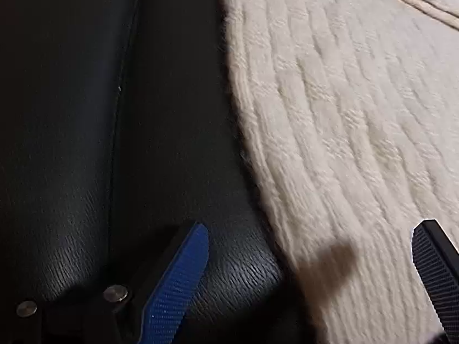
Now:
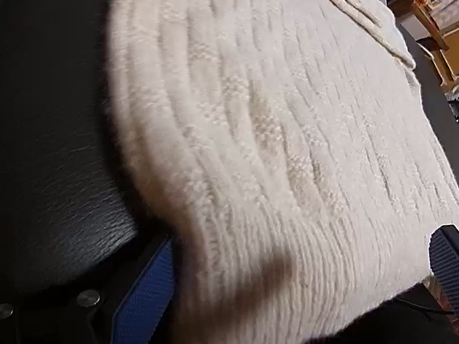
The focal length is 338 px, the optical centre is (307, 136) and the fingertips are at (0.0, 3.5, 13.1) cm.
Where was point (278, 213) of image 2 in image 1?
[397, 231]
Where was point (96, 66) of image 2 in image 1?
[229, 121]
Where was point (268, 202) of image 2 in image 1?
[388, 222]
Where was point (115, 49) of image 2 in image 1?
[244, 107]
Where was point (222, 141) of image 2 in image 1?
[347, 174]
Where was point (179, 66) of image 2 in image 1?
[302, 110]
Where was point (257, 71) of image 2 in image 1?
[369, 101]
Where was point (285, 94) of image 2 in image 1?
[397, 116]
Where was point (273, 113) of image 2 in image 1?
[389, 138]
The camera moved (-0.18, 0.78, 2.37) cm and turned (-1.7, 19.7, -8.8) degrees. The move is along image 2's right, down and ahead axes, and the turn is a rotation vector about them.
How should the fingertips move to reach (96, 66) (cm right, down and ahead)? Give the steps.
In image 1: (229, 121)
Lens distortion: too large to triangulate
Estimated depth ≈ 11.8 cm
Right of the camera ≈ -8.7 cm
Down from the camera ≈ -2.9 cm
Offset = (right, down, depth) - fingertips = (-8.7, -2.9, 11.8) - (0.0, 3.5, 13.1) = (-8.7, -6.4, -1.3) cm
Between the fingers? no
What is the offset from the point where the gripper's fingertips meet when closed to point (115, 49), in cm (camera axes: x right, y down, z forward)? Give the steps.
In image 1: (244, 107)
Lens distortion: too large to triangulate
Estimated depth ≈ 12.2 cm
Right of the camera ≈ -8.1 cm
Down from the camera ≈ -3.6 cm
Offset = (right, down, depth) - fingertips = (-8.1, -3.6, 12.2) - (0.0, 3.5, 13.1) = (-8.1, -7.1, -0.9) cm
Between the fingers? no
